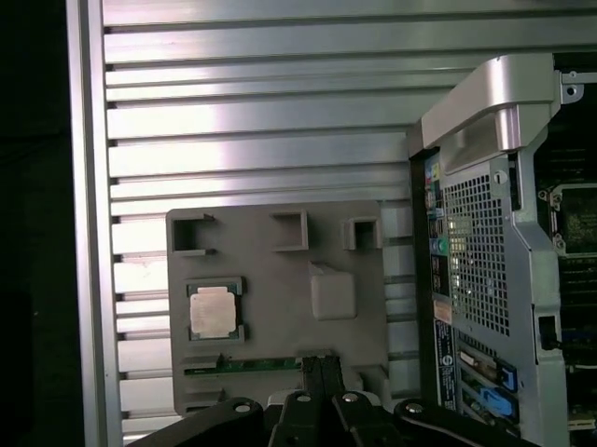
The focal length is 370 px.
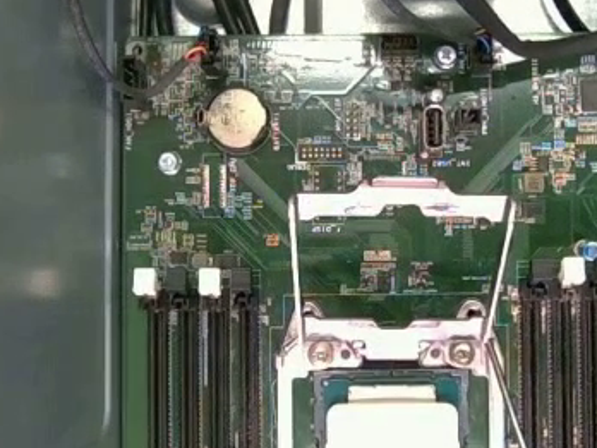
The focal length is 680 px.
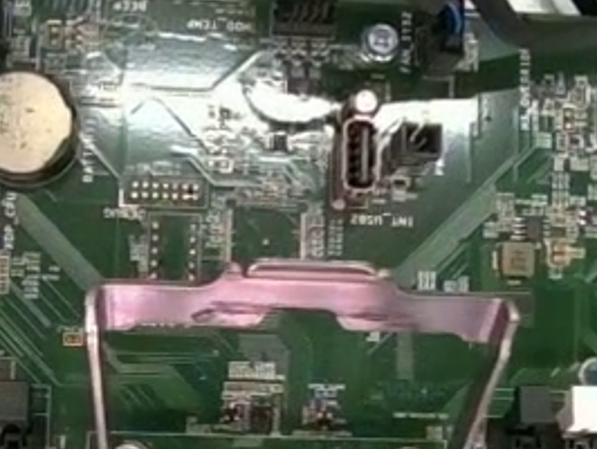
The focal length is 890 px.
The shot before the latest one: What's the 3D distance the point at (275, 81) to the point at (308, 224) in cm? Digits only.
5.1
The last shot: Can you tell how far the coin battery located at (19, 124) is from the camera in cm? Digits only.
17.3
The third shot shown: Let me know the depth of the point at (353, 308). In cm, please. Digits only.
17.8
